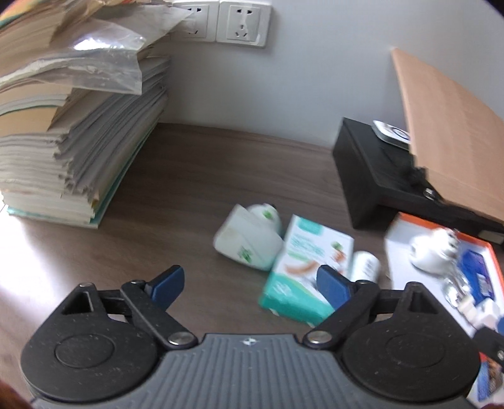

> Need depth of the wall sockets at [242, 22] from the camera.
Around 28.3 centimetres
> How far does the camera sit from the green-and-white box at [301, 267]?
Around 20.4 centimetres
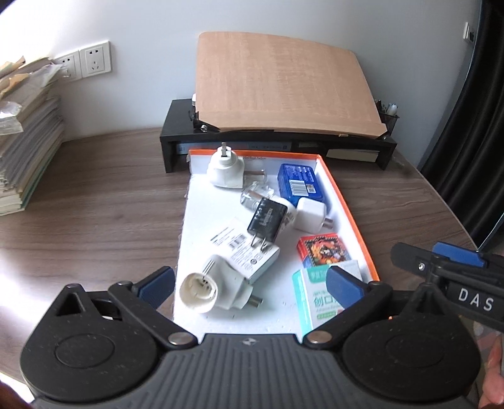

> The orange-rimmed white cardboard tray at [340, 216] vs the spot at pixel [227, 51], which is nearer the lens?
The orange-rimmed white cardboard tray at [340, 216]
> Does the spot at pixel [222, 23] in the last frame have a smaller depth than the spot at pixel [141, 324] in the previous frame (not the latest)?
No
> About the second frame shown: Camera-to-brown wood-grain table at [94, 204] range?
Around 33.3 centimetres
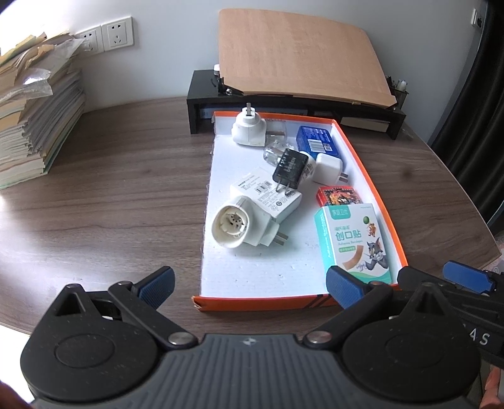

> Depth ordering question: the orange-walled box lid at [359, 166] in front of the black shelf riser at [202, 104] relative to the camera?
Yes
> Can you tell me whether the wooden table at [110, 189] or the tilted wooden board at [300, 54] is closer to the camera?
The wooden table
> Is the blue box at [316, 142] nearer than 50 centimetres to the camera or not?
Yes
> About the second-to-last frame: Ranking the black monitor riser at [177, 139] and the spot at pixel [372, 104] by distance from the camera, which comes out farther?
The spot at pixel [372, 104]
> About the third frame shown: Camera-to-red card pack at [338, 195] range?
Around 31.2 centimetres
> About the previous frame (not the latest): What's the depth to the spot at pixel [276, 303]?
Around 25.3 centimetres
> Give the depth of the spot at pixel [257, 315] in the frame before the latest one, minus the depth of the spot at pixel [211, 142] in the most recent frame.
-16.8 centimetres
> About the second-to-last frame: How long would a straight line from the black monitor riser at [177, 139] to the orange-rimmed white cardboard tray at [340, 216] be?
Around 28.2 centimetres
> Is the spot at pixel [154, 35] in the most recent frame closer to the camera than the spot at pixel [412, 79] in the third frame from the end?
No
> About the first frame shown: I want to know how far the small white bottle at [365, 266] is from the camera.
Around 21.2 centimetres
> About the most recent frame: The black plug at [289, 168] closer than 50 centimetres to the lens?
Yes
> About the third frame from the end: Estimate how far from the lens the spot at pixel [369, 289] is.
Around 8.9 centimetres
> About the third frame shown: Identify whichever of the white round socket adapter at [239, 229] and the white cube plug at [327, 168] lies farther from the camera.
The white cube plug
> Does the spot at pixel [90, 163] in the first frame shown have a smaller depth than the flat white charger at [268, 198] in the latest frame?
Yes
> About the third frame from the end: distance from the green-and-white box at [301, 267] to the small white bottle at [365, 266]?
Around 6.9 centimetres
